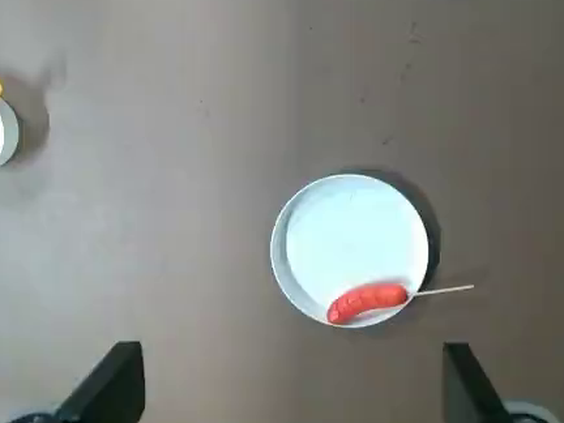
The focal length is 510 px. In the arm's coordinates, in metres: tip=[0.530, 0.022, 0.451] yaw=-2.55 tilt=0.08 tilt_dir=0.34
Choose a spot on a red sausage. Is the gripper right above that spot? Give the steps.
Red sausage: pixel (372, 295)
Going straight down, the gripper lands at: (348, 181)
Offset right in the picture ≈ 0.028 m
Offset up in the picture ≈ -0.133 m
Picture right, in the arm's axes = (cos(yaw), sin(yaw)) = (cos(-2.55), sin(-2.55)) = (-0.830, -0.558)
Picture up, in the arm's axes = (-sin(yaw), cos(yaw)) = (0.558, -0.830)
Move = offset right · picture right + offset up · picture up = 0.028 · (-0.830, -0.558) + (-0.133) · (0.558, -0.830) = (-0.097, 0.095) m
Goal = tip + move = (0.530, 0.022) + (-0.097, 0.095) = (0.433, 0.117) m
Distance to move = √((-0.097)² + 0.095²) = 0.136 m
Lined up (within 0.02 m)? 0.136 ≥ 0.02, so no
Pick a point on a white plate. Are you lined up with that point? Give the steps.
White plate: pixel (346, 233)
Going straight down, the gripper lands at: (348, 181)
Offset right in the picture ≈ -0.003 m
Offset up in the picture ≈ -0.063 m
Picture right, in the arm's axes = (cos(yaw), sin(yaw)) = (cos(-2.55), sin(-2.55)) = (-0.830, -0.558)
Picture up, in the arm's axes = (-sin(yaw), cos(yaw)) = (0.558, -0.830)
Move = offset right · picture right + offset up · picture up = -0.003 · (-0.830, -0.558) + (-0.063) · (0.558, -0.830) = (-0.033, 0.054) m
Goal = tip + move = (0.530, 0.022) + (-0.033, 0.054) = (0.497, 0.076) m
Distance to move = √((-0.033)² + 0.054²) = 0.063 m
Lined up (within 0.02 m)? 0.063 ≥ 0.02, so no
